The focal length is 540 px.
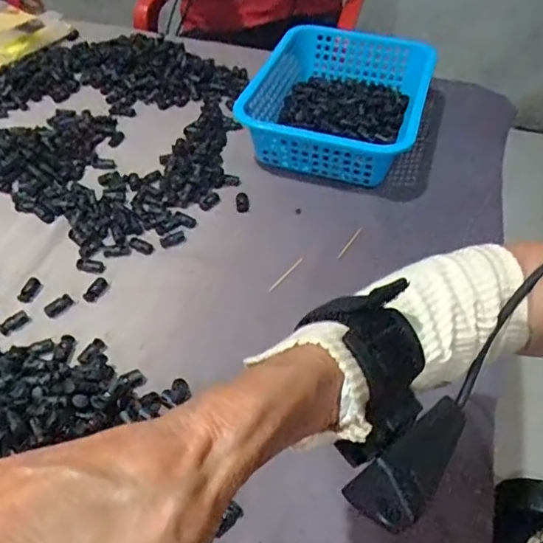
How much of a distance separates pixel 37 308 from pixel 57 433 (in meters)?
0.164

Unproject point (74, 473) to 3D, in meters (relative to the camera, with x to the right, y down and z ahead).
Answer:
(-0.057, 0.058, 0.155)

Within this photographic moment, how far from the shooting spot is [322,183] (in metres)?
0.692

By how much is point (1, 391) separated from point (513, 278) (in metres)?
0.391

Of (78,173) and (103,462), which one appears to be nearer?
(103,462)

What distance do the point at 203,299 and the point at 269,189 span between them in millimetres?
183

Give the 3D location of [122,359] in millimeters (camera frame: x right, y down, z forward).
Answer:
(-137, 81, 497)

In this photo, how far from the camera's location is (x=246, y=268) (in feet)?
1.955

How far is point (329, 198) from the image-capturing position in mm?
684

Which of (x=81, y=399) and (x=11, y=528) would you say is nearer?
(x=11, y=528)

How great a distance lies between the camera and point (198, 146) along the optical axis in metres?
0.712

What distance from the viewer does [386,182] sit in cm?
67.8

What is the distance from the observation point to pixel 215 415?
0.186 m

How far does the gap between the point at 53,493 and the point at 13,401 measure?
1.053 ft

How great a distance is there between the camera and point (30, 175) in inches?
26.62

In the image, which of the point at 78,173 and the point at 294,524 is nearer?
the point at 294,524

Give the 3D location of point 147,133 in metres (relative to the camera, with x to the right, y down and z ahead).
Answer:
(-0.170, -0.191, 0.744)

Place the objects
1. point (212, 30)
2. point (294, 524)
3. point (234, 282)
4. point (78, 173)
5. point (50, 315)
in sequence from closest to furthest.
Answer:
point (294, 524) < point (50, 315) < point (234, 282) < point (78, 173) < point (212, 30)

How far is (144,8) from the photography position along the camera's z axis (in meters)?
1.162

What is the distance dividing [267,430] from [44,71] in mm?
833

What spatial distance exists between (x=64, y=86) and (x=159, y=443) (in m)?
0.793

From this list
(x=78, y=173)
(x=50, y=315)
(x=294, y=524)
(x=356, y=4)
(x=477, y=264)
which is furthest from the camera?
(x=356, y=4)

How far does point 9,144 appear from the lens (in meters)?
0.699
